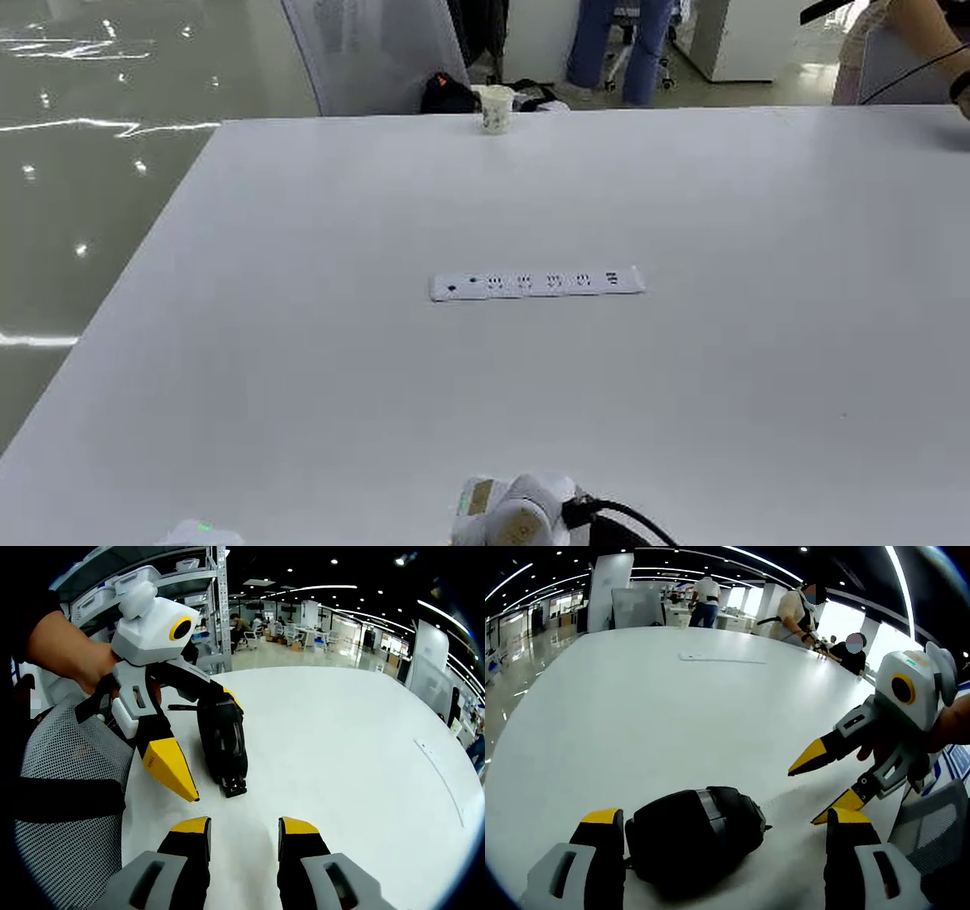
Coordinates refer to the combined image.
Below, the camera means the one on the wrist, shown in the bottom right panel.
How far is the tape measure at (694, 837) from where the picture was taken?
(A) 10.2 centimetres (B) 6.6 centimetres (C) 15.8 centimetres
B
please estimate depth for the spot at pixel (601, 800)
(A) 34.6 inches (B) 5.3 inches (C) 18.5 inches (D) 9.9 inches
B
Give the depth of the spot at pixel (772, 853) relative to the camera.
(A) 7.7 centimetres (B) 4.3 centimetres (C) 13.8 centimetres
C
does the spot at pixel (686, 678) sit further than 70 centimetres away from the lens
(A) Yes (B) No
B
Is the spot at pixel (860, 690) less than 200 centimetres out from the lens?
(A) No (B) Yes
B
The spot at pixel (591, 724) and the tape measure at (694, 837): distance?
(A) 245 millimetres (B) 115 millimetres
A
